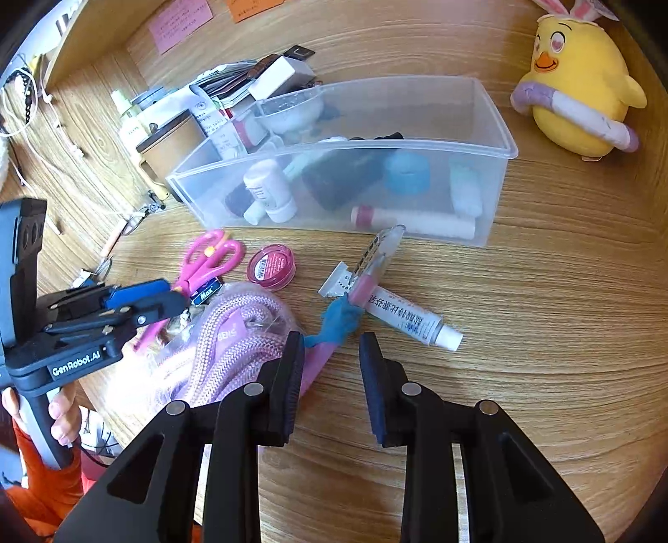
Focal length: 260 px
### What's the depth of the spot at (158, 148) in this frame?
23.8 cm

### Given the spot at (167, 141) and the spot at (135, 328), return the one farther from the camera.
the spot at (167, 141)

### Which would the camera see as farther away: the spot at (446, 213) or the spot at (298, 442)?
the spot at (446, 213)

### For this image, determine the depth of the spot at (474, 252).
14.7 cm

